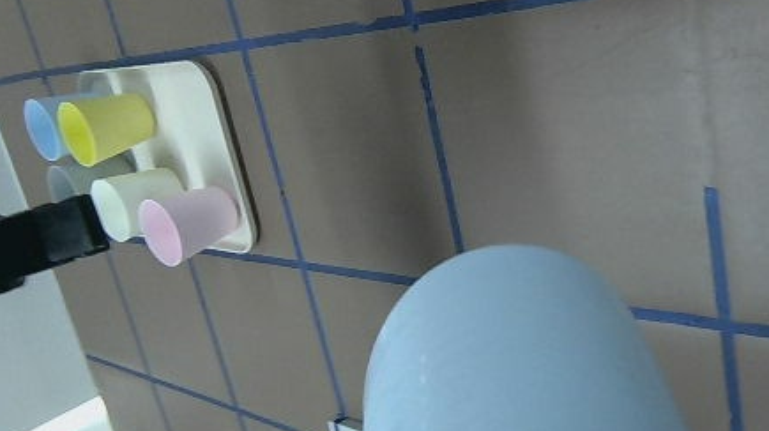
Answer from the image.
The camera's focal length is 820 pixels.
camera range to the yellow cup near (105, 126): 36.2 inches
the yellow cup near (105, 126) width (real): 2.6 inches
